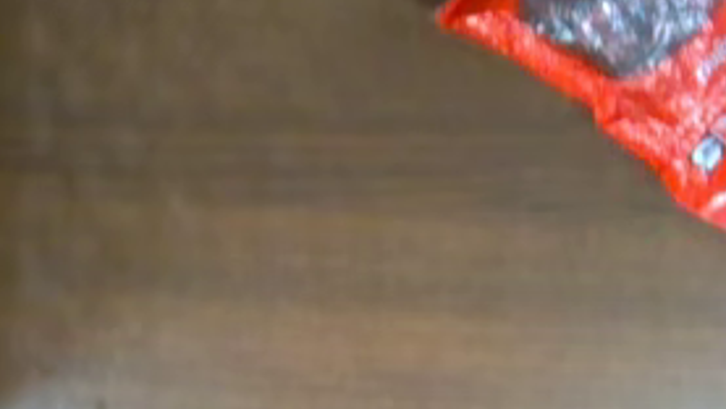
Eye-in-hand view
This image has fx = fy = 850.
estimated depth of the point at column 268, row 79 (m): 0.404
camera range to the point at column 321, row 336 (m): 0.411
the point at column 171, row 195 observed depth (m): 0.410
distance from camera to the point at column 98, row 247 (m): 0.412
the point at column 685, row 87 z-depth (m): 0.364
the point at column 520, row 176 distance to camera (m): 0.403
